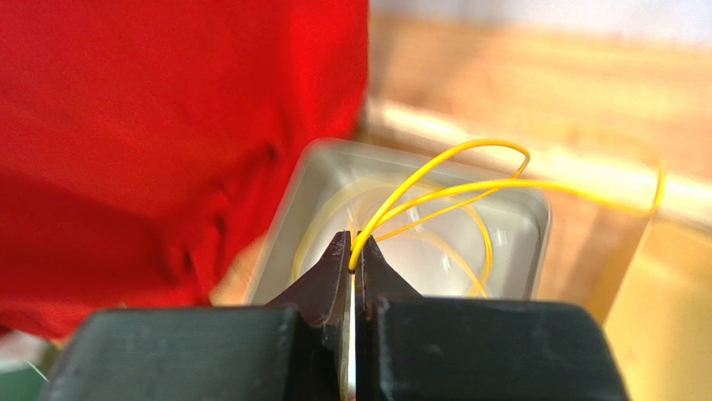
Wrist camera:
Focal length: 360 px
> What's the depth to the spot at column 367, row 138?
12.5 inches
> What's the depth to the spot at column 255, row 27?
7.6 inches
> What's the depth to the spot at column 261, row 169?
12.3 inches
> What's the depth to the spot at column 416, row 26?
14.5 inches
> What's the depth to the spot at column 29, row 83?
5.6 inches
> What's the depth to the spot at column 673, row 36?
10.9 inches
